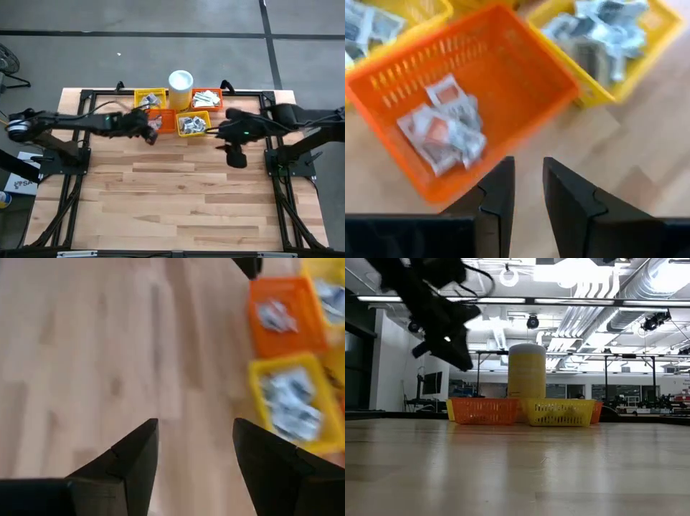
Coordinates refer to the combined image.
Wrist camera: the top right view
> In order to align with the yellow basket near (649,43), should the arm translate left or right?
right
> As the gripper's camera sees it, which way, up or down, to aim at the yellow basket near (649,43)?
up
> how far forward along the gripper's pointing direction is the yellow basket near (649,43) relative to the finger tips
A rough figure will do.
~19 cm
